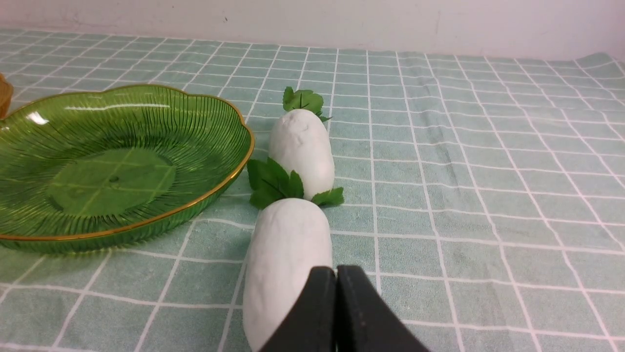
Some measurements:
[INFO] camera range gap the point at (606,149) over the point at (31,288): 190mm.
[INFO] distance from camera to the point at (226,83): 598mm.
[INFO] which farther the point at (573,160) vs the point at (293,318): The point at (573,160).
